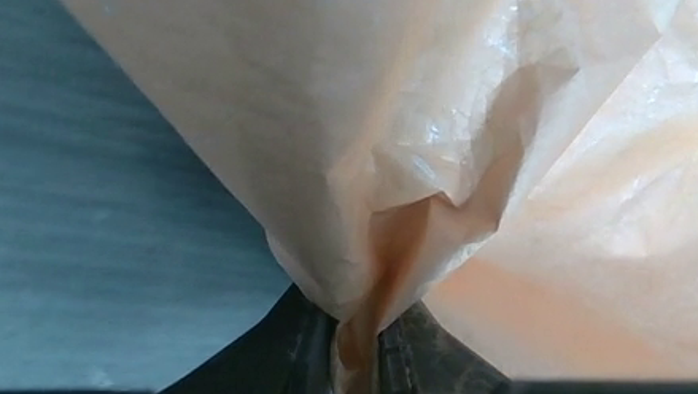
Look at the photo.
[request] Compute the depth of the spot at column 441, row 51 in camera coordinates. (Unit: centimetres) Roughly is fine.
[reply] Approximately 13 centimetres.
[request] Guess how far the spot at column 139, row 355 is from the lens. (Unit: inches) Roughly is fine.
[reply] Looks like 6 inches.
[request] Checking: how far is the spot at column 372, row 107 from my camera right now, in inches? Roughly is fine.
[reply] Looks like 5 inches.
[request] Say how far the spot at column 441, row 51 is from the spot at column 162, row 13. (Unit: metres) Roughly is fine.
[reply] About 0.05 metres, straight-line.
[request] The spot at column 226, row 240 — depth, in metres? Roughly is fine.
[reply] Somewhere near 0.14 metres.
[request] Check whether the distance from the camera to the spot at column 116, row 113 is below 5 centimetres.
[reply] No
